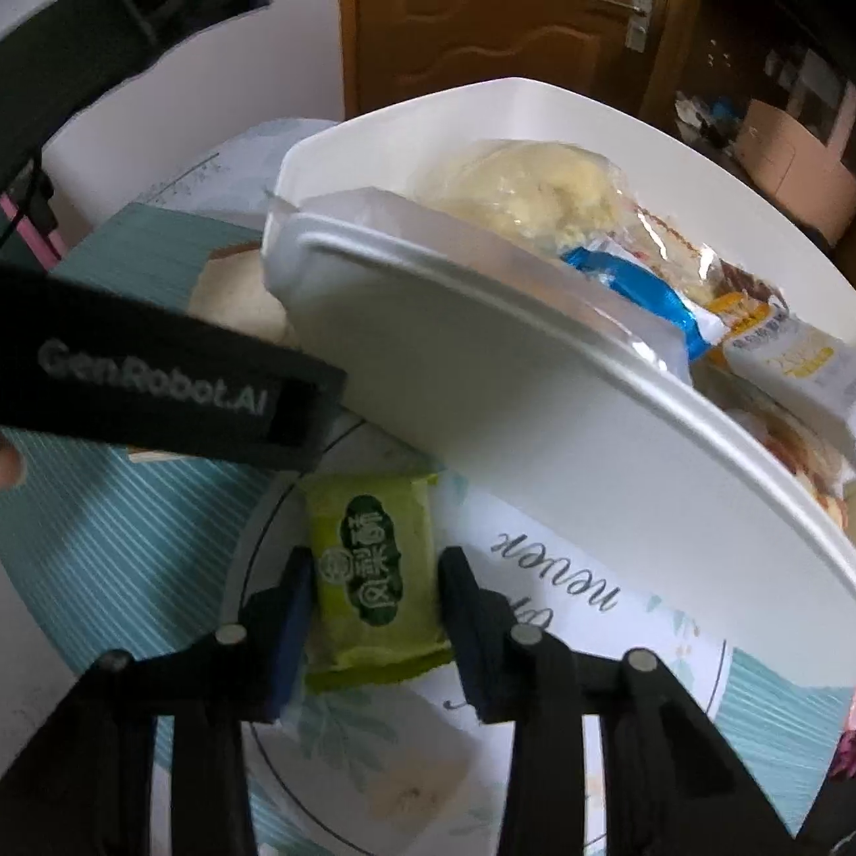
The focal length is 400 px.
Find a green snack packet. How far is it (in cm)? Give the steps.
Position in the image: (380, 631)
Edges: (317, 583), (436, 580)
Span in the image = sqrt((436 - 317)^2 + (583 - 580)^2) = 119 px
Actual span: about 3.4 cm
Depth = focal length * actual span / span in the image = 400 * 3.4 / 119 = 11.4 cm
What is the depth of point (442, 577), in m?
0.111
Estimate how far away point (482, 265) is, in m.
0.068
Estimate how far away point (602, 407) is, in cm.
7.1
